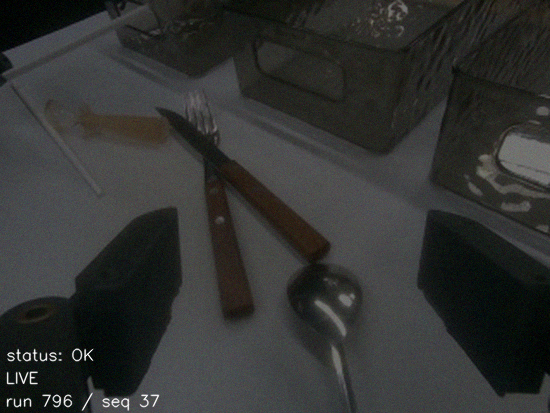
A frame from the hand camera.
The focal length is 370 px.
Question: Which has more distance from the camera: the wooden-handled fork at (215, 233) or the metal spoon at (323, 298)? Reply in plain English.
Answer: Comparing the metal spoon at (323, 298) with the wooden-handled fork at (215, 233), the object at greater depth is the wooden-handled fork.

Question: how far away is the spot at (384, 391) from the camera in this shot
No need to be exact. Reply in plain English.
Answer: The depth of the spot at (384, 391) is 163 millimeters.

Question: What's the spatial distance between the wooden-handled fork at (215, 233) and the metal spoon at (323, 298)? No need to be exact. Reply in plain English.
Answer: Taking depth into account, the wooden-handled fork at (215, 233) and the metal spoon at (323, 298) are 74 millimeters apart.

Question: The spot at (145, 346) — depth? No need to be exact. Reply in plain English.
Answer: Relative to the camera, the spot at (145, 346) sits at a depth of 74 millimeters.

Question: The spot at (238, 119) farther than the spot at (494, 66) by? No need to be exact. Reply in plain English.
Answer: How much farther the spot at (238, 119) is than the spot at (494, 66) from the camera: 83 millimeters.

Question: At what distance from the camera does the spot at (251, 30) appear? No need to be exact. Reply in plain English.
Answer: The range from the camera to the spot at (251, 30) is 271 millimeters.

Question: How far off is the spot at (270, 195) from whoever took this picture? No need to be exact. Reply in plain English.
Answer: The image puts the spot at (270, 195) at a depth of 234 millimeters.

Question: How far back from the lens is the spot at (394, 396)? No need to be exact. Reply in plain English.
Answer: In camera coordinates, the spot at (394, 396) has a depth of 162 millimeters.

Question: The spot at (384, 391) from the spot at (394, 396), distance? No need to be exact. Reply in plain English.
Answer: The distance separating the spot at (384, 391) and the spot at (394, 396) is roughly 5 millimeters.

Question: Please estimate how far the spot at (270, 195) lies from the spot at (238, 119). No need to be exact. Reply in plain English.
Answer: A string stretched from the spot at (270, 195) to the spot at (238, 119) would measure 106 millimeters.

